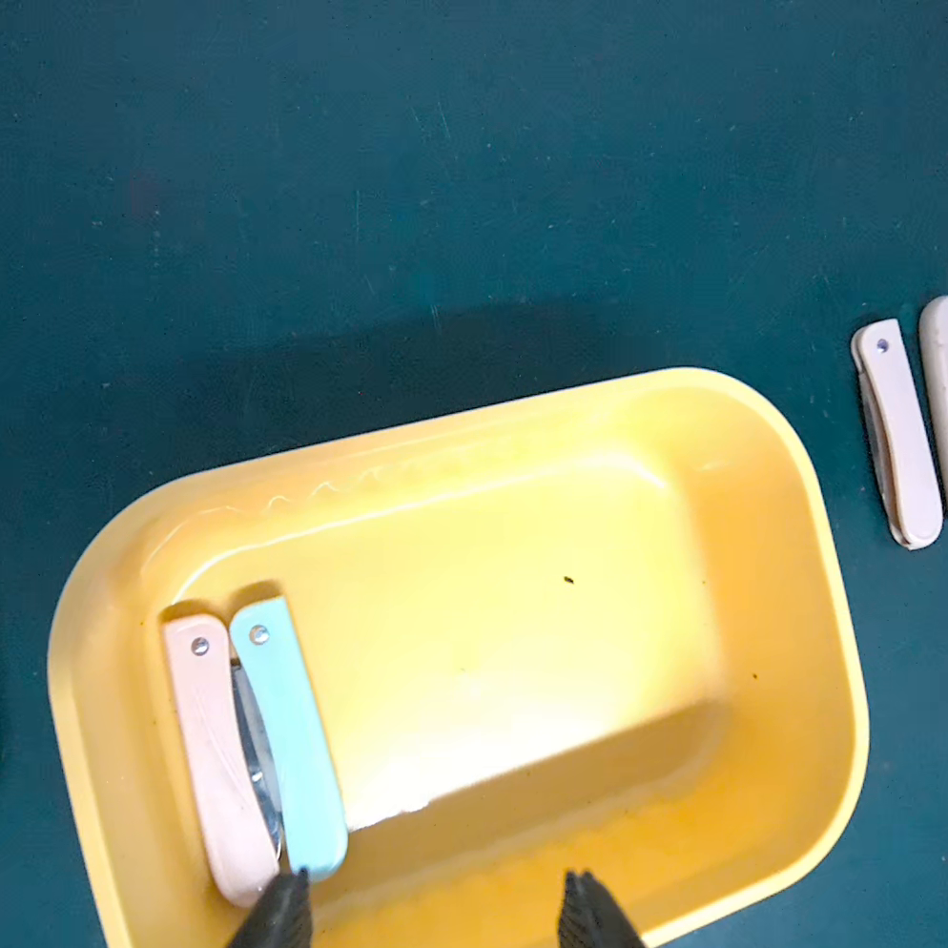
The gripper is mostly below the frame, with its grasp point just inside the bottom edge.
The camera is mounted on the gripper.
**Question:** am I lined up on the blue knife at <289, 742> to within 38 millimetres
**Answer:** no

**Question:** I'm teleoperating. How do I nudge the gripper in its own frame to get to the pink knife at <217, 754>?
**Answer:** Using the gripper's own axes, the move from the fingertips to the pink knife at <217, 754> is 78 millimetres to the left, 69 millimetres down and 107 millimetres forward.

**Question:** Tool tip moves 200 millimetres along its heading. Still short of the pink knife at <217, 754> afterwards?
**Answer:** no

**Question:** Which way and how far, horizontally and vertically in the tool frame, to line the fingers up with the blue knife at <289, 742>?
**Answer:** The alignment correction needed for the blue knife at <289, 742> in gripper coordinates is 54 millimetres to the left and 70 millimetres down.

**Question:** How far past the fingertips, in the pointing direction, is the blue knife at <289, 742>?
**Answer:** The forward offset of the blue knife at <289, 742> from the gripper's fingertips along the approach axis is 114 millimetres.

